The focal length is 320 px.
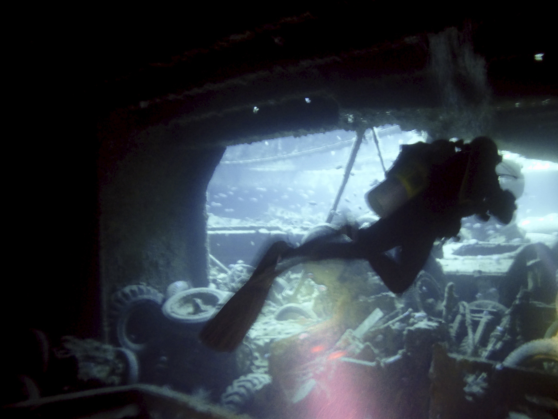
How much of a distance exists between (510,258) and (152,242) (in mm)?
8108

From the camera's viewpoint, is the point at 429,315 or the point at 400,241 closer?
the point at 400,241

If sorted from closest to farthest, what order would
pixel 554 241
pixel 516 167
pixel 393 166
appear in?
pixel 393 166
pixel 516 167
pixel 554 241

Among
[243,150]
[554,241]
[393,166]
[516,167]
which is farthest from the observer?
[243,150]

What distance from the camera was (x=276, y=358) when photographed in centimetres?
518

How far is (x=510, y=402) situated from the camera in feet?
7.88

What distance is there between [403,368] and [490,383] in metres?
1.98

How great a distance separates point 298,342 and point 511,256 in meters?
6.05

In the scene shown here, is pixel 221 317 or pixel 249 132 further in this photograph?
pixel 249 132

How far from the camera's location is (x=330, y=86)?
3.74 m

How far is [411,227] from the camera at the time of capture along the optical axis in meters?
2.94

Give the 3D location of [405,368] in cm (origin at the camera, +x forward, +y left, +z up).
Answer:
(431, -178, -223)

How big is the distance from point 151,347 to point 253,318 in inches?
134

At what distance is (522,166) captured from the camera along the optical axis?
7954 mm

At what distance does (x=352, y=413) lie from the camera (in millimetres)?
4201

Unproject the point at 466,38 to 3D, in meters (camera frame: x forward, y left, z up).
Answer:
(2.45, -1.52, 1.38)

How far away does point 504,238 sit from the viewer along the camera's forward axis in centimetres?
1198

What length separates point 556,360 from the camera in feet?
11.3

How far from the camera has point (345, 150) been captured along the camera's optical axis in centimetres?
3196

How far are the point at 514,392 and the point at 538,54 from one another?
2943 mm

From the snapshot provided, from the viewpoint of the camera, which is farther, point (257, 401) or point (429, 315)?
point (429, 315)

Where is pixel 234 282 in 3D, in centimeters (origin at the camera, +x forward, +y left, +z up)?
(835, 105, -184)

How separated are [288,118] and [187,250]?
11.4ft
